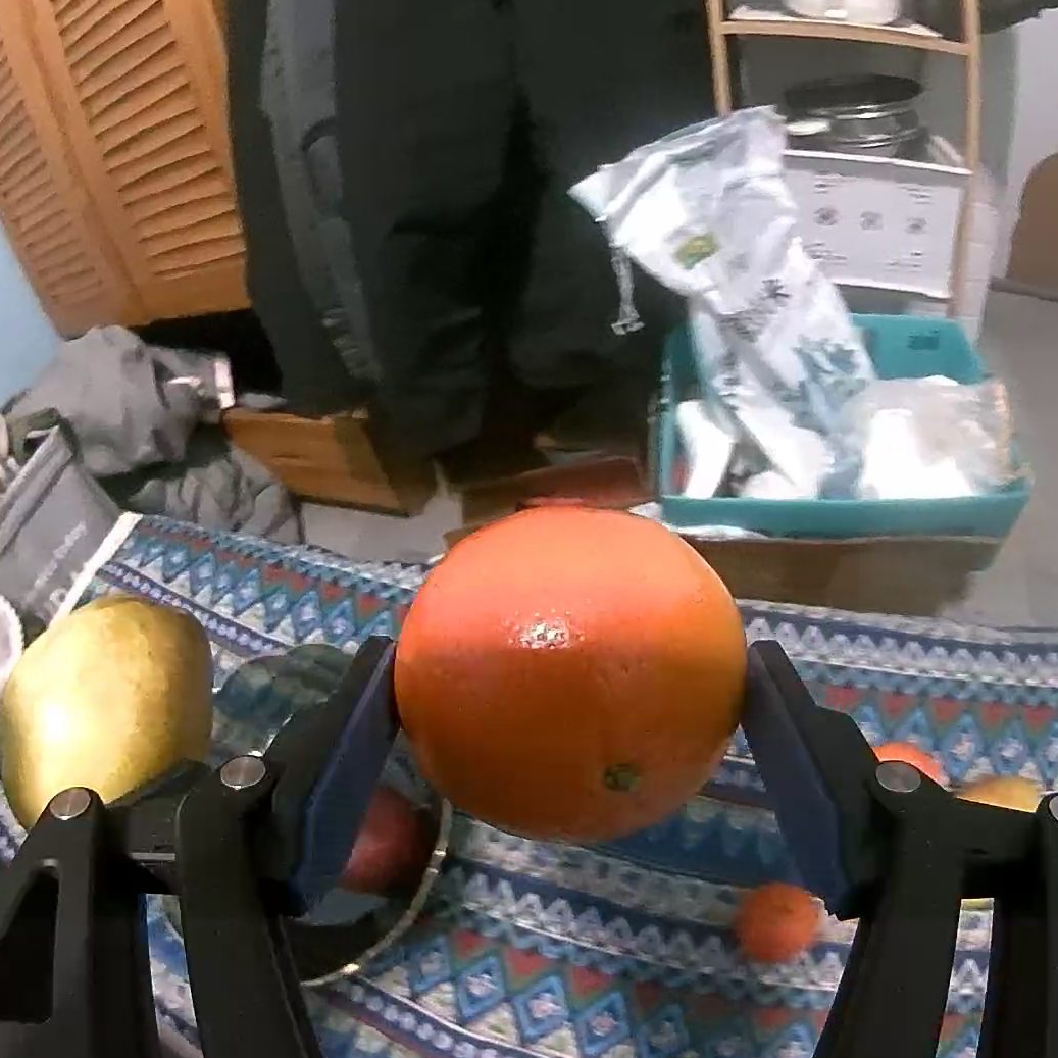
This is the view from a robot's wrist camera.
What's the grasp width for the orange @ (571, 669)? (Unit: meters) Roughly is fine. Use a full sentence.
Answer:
The physical width of the orange @ (571, 669) comes out to 0.06 m.
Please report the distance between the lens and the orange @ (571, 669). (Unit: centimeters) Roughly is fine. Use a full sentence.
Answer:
The estimated depth of the orange @ (571, 669) from the camera is 9 cm.
